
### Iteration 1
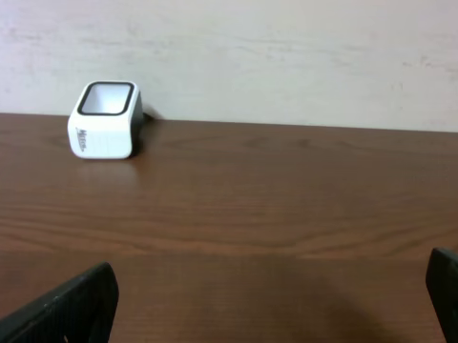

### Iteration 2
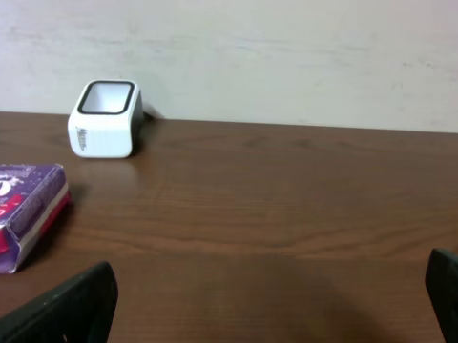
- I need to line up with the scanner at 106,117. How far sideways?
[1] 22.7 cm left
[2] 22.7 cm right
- 1
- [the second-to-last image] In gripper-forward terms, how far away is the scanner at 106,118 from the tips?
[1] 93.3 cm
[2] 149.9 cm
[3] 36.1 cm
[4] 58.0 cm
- 3
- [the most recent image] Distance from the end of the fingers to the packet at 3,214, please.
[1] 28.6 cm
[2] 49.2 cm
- 1
